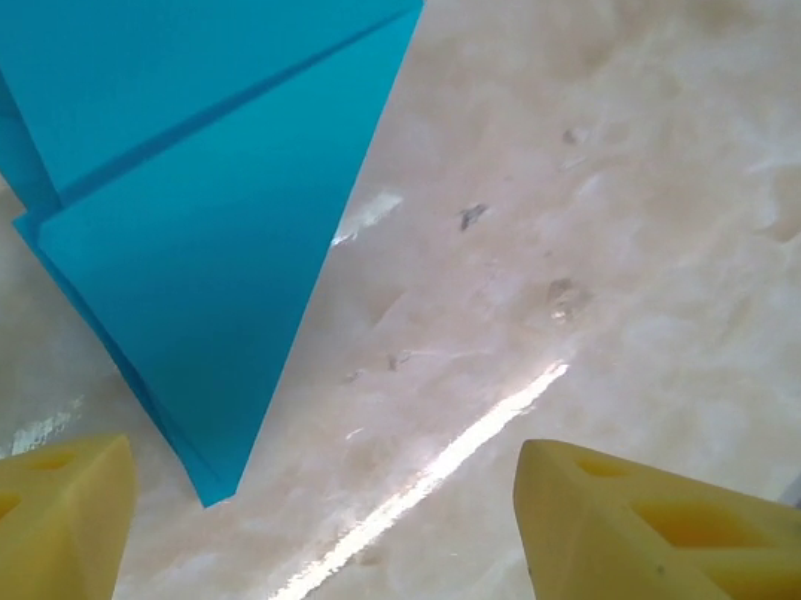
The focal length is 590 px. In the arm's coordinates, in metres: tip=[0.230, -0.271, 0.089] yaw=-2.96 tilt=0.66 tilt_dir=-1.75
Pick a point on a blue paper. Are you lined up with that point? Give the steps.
Blue paper: at (158, 122)
Going straight down, the gripper lands at: (268, 420)
Error right in the image ≈ -0.030 m
Error up in the image ≈ 0.065 m
Image right, in the arm's axes = (cos(yaw), sin(yaw)) = (cos(-2.96), sin(-2.96)) = (-0.984, -0.181)
Image up, in the arm's axes = (-sin(yaw), cos(yaw)) = (0.181, -0.984)
Move = error right × image right + error up × image up = -0.030 × (-0.984, -0.181) + 0.065 × (0.181, -0.984) = (0.041, -0.059) m
Target = tip + move = (0.230, -0.271) + (0.041, -0.059) = (0.271, -0.330) m
Length of the move = √(0.041² + (-0.059)²) = 0.072 m
Lined up (within 0.02 m)? 0.072 ≥ 0.02, so no
